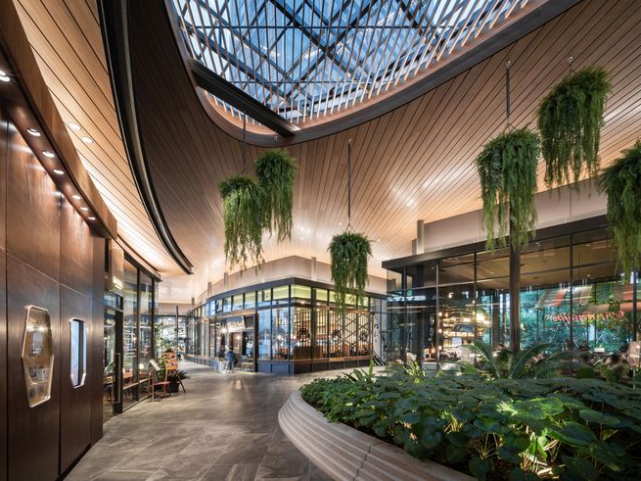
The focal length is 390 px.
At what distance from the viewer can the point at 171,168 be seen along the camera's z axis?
7.00m

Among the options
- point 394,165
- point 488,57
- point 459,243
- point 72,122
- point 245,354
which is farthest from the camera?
point 245,354

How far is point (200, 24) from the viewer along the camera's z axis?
18.0 ft

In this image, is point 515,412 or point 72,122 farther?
point 72,122

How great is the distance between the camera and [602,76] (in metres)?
3.77

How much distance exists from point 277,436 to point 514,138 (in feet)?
18.0

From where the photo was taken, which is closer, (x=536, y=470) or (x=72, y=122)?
(x=536, y=470)

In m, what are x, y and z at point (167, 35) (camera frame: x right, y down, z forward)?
(-1.53, -2.05, 3.92)

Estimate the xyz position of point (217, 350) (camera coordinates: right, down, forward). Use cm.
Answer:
(-585, 623, 2224)

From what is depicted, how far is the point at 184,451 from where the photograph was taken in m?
5.62

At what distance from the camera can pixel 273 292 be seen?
60.0ft

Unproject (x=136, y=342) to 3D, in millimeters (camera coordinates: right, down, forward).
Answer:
(-4975, 2751, 10561)

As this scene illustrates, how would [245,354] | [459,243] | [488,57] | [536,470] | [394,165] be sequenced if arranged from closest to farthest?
[536,470] < [488,57] < [394,165] < [459,243] < [245,354]

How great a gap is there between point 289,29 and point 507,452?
233 inches

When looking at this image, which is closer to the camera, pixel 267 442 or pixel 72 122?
pixel 72 122

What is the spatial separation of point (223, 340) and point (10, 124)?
19.8m

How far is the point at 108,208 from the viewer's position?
22.5 feet

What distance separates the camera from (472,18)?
5405 millimetres

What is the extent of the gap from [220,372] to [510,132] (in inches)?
673

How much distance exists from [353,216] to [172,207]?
518cm

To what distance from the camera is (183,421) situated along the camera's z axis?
7576mm

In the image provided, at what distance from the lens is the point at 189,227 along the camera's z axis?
1092 centimetres

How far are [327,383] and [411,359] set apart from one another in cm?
631
